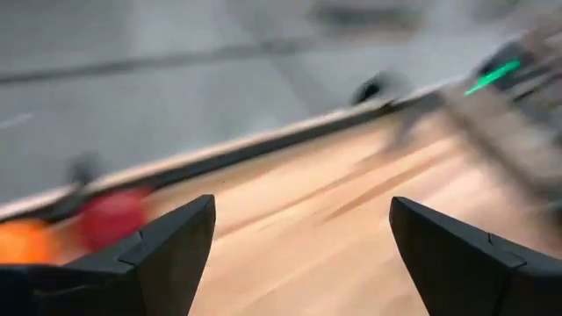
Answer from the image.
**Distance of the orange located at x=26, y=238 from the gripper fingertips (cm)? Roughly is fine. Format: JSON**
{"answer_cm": 32}

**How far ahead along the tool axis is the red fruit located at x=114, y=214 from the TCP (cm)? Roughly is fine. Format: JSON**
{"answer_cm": 16}

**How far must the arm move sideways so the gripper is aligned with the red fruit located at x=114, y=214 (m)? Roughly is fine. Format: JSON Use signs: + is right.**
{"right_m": -0.19}

